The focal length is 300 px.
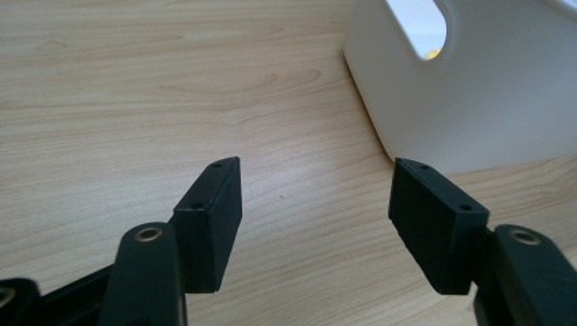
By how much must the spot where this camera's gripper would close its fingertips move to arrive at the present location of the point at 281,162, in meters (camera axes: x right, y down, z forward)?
(-0.015, -0.008, 0.114)

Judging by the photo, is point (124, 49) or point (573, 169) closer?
point (124, 49)

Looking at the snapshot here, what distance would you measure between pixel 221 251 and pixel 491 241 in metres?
0.067

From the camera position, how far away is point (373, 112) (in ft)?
0.799

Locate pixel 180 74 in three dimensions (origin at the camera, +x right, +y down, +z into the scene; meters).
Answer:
(-0.092, -0.076, 0.250)

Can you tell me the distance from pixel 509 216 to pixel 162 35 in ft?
1.110

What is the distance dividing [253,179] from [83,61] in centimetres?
17.2

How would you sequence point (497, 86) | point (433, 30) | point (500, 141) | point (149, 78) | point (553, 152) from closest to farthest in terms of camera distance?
1. point (497, 86)
2. point (500, 141)
3. point (149, 78)
4. point (553, 152)
5. point (433, 30)

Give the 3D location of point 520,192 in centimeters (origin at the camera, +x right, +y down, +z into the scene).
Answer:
(20.2, 2.5, 25.6)

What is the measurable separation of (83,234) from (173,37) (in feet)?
0.600

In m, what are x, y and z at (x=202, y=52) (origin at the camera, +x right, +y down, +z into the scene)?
(-0.078, -0.100, 0.266)

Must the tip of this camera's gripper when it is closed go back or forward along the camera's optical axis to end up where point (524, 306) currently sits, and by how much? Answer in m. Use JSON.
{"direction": "back", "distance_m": 0.063}

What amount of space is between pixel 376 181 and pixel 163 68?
0.656 ft

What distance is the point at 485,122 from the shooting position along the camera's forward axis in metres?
0.170

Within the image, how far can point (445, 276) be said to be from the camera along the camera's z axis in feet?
0.245

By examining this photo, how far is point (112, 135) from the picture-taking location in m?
0.213

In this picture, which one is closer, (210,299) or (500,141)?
(210,299)

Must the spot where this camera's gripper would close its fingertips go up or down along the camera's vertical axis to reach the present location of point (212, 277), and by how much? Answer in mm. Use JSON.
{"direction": "down", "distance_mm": 22}

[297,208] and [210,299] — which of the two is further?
[297,208]

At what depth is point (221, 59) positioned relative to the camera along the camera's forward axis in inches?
10.47

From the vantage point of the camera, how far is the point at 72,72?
23.2 centimetres

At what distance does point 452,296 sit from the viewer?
0.664 feet

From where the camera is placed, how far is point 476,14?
0.450 ft

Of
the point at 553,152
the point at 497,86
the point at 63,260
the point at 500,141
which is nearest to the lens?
the point at 497,86

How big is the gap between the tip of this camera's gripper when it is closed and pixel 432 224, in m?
0.046

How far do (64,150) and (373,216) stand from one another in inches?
8.80

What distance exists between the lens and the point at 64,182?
0.629ft
